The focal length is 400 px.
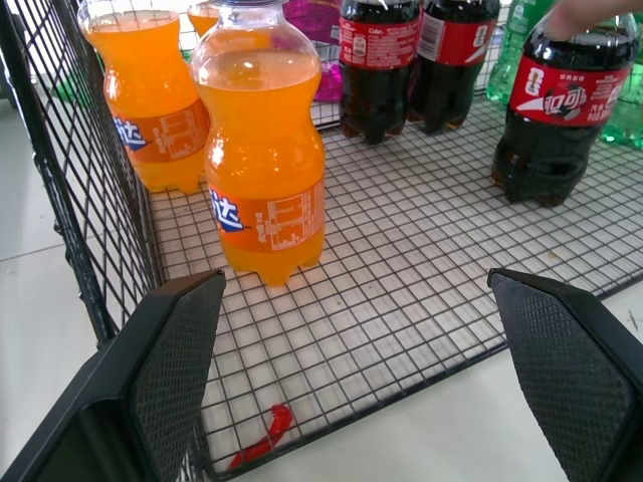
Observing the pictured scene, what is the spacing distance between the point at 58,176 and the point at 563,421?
11.7 cm

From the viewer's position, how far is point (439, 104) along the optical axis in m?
0.346

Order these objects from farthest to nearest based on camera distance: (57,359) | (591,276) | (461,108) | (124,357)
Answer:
(461,108), (591,276), (57,359), (124,357)

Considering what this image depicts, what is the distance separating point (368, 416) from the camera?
0.180m

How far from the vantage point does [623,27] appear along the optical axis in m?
0.224

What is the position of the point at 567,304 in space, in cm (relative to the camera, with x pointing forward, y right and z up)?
(7.3, 4.6, -1.2)

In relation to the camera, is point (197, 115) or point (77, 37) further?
point (197, 115)

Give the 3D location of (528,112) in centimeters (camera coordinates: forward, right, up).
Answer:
(25.2, 13.3, 8.2)

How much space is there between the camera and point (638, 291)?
22.7cm

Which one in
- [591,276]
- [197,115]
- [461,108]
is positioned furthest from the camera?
[461,108]

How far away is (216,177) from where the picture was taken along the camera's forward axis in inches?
7.62

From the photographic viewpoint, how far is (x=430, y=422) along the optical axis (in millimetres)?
175

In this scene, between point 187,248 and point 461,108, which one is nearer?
point 187,248

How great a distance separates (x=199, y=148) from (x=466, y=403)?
0.234 m

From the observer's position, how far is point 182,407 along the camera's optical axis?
0.074m

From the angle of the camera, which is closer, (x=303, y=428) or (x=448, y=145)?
(x=303, y=428)

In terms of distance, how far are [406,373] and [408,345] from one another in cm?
1.6

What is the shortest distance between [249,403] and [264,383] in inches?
0.47

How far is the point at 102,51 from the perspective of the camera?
0.778ft

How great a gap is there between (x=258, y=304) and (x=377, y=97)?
195mm

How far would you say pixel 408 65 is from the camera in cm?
31.2

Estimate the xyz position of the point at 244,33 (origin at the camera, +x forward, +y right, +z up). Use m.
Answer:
(0.162, -0.031, 0.085)

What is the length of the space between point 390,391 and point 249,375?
6.9 centimetres
